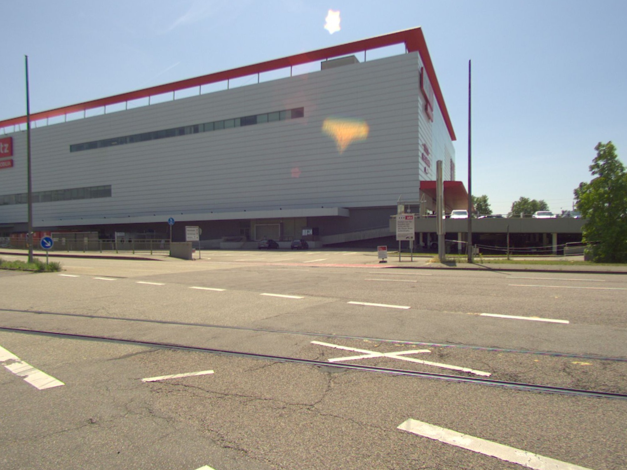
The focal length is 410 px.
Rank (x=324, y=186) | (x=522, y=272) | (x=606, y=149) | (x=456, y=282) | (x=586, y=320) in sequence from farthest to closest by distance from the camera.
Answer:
(x=324, y=186)
(x=606, y=149)
(x=522, y=272)
(x=456, y=282)
(x=586, y=320)

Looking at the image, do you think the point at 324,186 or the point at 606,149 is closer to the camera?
the point at 606,149

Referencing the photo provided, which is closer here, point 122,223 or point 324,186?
point 324,186

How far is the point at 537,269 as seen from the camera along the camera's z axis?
19.3 meters

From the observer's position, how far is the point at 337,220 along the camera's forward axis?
64879 mm

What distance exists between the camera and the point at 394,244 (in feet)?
202

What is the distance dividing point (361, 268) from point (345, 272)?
3471 mm

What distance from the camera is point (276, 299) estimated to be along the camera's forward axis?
32.2 feet

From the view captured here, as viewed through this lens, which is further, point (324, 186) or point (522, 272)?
point (324, 186)

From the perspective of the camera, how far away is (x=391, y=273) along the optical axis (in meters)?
17.0

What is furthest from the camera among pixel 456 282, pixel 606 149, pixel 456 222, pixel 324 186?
pixel 324 186

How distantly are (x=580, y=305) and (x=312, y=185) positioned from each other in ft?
191

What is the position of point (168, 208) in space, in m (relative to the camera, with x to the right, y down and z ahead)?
(-27.72, -4.87, 77.05)

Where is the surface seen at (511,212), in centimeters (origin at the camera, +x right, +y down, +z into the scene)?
(1784, -199, 3842)

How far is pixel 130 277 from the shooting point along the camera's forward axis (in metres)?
16.3

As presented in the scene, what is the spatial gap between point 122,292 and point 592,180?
2531 cm

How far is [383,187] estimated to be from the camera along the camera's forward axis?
61.5 meters

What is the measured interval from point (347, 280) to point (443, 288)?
3452 mm

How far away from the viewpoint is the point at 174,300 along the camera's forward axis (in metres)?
9.94

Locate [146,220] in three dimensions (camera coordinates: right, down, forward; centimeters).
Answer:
(-3021, -256, 7273)

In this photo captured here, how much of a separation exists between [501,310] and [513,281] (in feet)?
20.0

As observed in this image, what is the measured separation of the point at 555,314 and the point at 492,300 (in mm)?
1718

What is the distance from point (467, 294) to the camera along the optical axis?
33.9 feet
